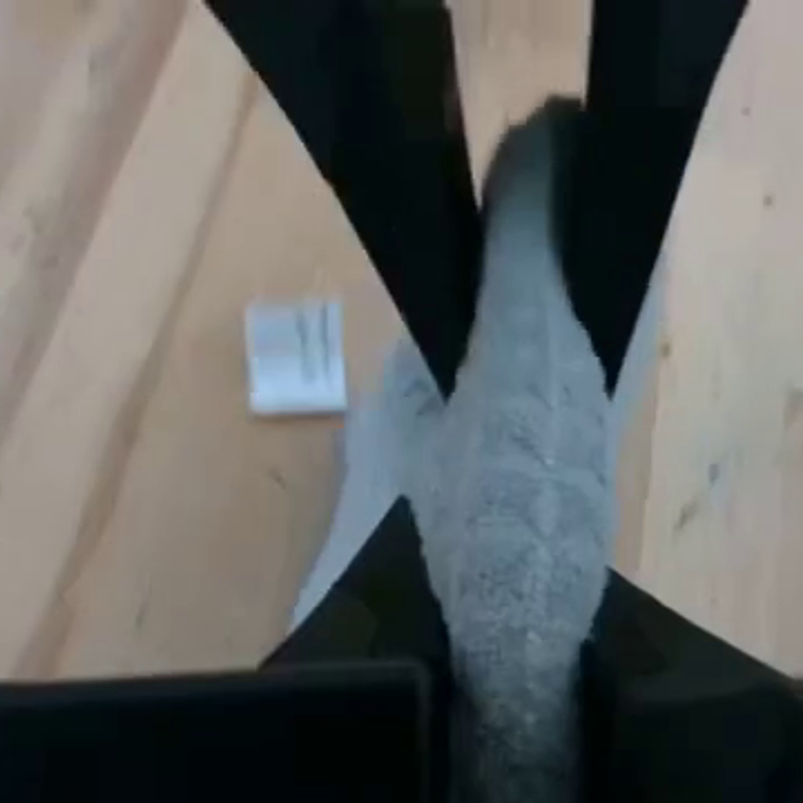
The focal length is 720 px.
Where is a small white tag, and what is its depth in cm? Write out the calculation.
Pixel: (293, 360)
Opposite edges: (247, 360), (343, 355)
Apparent size = √((343 - 247)² + (360 - 355)²) = 96 px
Real size ≈ 3.5 cm
Depth = focal length × real size / apparent size = 720 × 3.5 / 96 = 26.2 cm
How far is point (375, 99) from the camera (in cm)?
7.3
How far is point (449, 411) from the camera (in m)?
0.090
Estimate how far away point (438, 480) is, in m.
0.086
